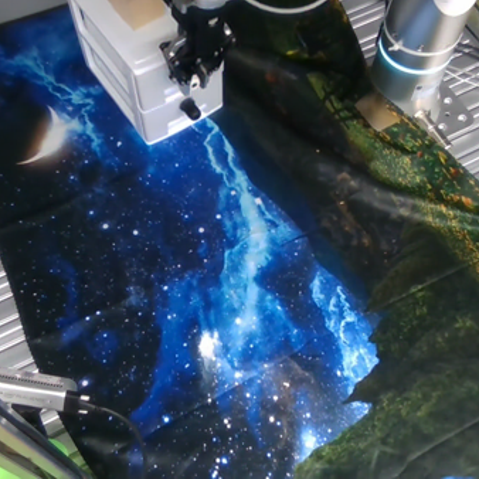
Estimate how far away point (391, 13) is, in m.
1.04
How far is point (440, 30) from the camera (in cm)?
99.7
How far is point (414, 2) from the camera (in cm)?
97.6
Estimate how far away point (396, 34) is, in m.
1.04
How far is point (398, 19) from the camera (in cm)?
102.0
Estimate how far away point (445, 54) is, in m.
1.05
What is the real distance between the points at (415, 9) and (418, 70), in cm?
12.1
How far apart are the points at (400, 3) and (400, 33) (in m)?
0.05
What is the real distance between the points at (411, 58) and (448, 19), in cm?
9.6
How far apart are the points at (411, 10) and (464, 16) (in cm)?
8.1
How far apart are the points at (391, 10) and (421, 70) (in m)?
0.11
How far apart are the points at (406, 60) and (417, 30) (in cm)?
6.7
